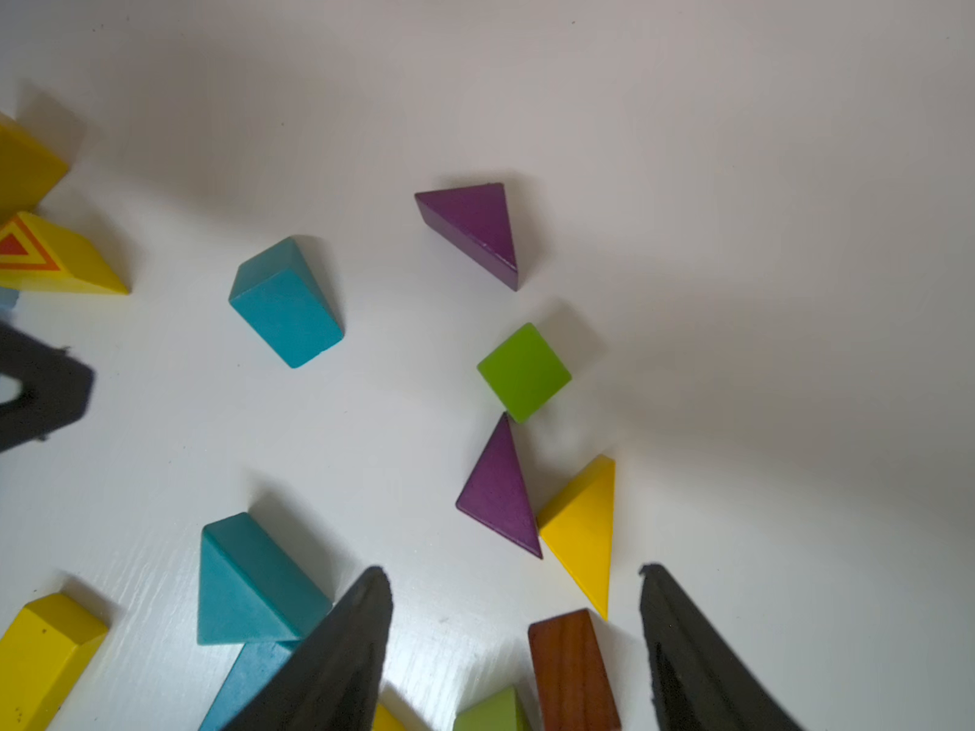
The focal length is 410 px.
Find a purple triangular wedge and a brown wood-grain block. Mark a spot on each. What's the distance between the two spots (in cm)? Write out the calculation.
Purple triangular wedge: at (476, 226), depth: about 18.2 cm
Brown wood-grain block: at (574, 671), depth: about 17.3 cm
Gap in the image plane: about 18.3 cm
Depth gap = 18.2 - 17.3 = 0.9 cm
Distance = sqrt(gap in the image plane^2 + depth gap^2) = sqrt(18.3^2 + 0.9^2) = 18.3 cm
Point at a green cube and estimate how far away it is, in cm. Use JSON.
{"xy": [522, 370], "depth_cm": 18.0}
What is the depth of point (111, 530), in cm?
18.6
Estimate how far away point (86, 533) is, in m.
0.186
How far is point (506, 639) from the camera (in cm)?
18.7
